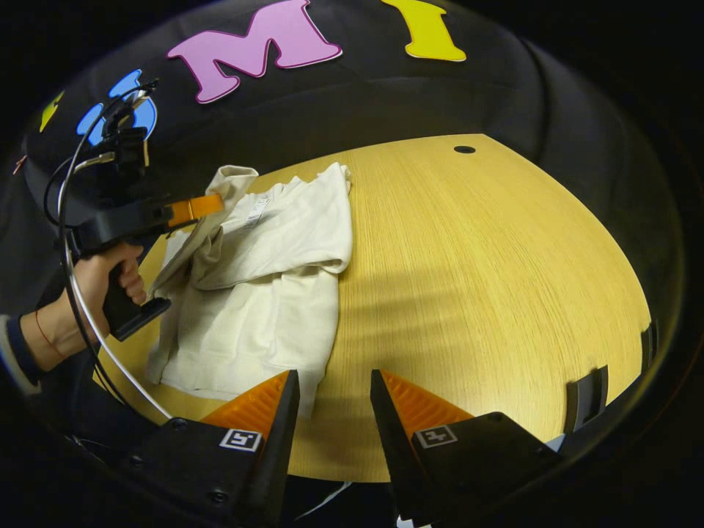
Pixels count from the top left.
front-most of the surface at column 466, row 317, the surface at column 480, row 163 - The surface at column 466, row 317.
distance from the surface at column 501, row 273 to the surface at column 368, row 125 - 56cm.
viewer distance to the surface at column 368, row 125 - 55cm.
